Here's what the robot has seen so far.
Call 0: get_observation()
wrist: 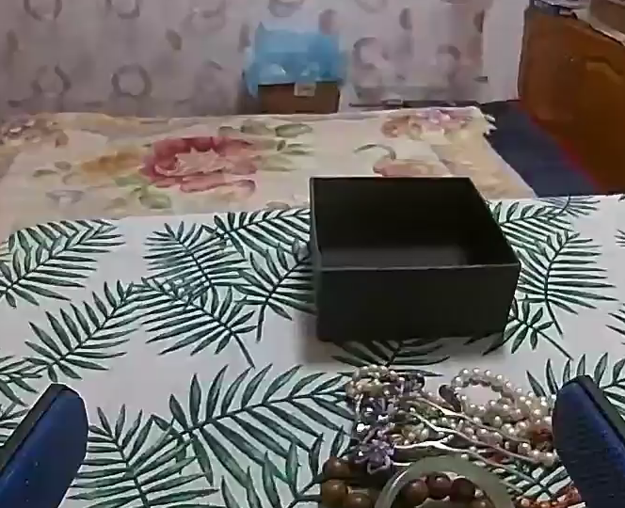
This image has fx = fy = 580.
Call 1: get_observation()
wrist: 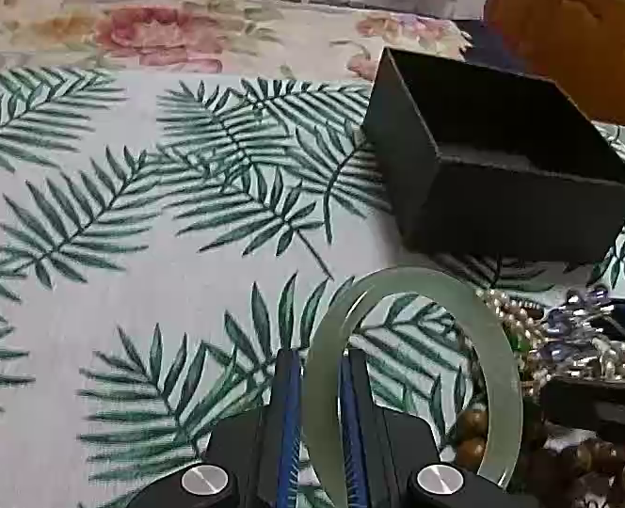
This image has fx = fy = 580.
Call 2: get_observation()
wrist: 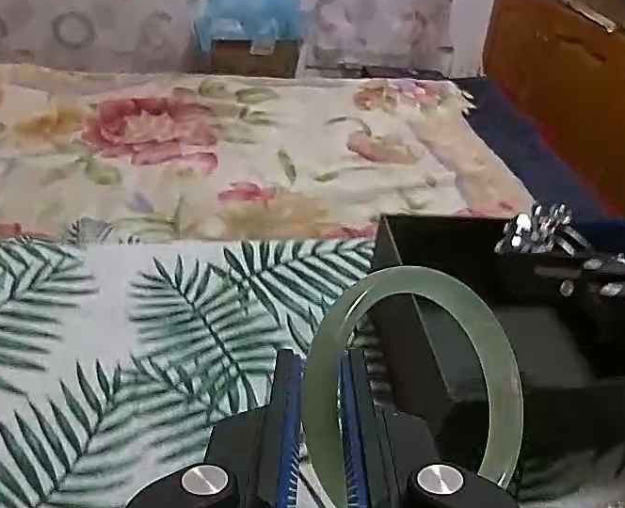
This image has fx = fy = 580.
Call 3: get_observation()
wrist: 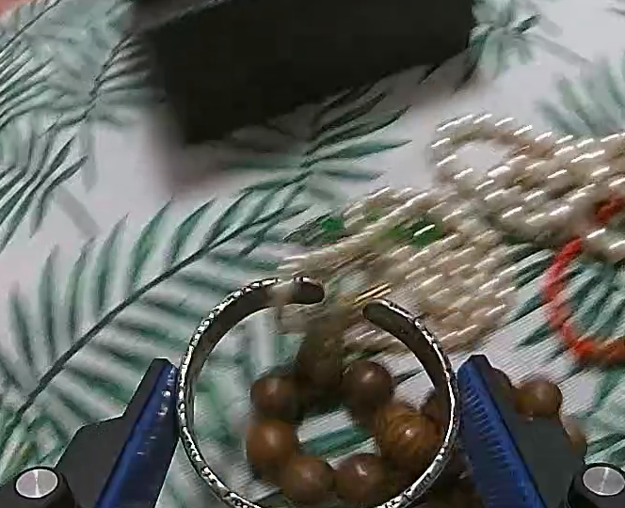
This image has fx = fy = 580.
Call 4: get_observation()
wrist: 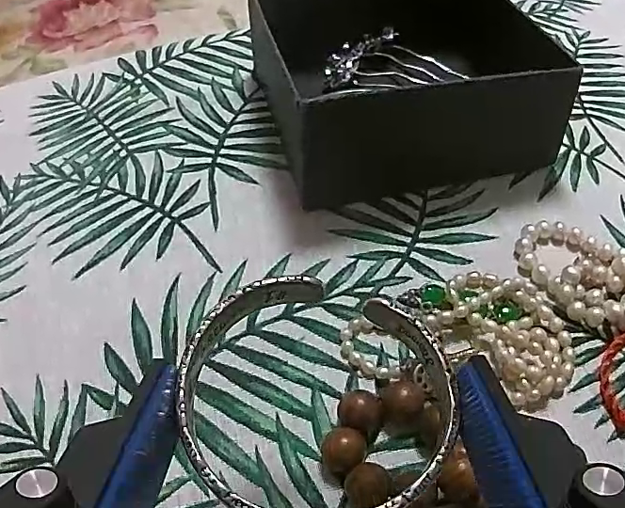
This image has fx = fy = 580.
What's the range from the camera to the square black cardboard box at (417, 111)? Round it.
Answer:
22 centimetres
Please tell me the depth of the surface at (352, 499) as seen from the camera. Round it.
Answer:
16 centimetres
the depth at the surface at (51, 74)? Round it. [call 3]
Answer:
25 centimetres
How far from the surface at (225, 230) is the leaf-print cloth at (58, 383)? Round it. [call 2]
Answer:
59 centimetres
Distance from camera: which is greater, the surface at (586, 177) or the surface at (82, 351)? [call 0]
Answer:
the surface at (586, 177)
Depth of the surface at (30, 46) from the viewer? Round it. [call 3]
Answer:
27 centimetres
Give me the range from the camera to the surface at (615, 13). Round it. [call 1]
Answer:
155 centimetres
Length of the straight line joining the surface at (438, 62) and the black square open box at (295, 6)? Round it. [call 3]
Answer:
7 centimetres
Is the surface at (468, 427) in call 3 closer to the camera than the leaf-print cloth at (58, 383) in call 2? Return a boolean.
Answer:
true
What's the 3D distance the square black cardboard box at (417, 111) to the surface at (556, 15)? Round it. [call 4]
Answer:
24 centimetres
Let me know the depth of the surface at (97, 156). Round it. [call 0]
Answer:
129 centimetres
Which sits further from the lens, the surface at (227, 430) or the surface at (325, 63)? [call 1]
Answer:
the surface at (325, 63)
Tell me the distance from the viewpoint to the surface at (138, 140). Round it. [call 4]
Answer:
28 centimetres
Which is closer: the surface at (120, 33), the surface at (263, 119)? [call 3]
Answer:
the surface at (263, 119)
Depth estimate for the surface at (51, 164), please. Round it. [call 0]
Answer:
122 centimetres
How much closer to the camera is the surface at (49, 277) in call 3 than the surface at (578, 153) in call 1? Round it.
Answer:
15 centimetres
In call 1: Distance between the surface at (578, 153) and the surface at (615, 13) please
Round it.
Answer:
161 centimetres
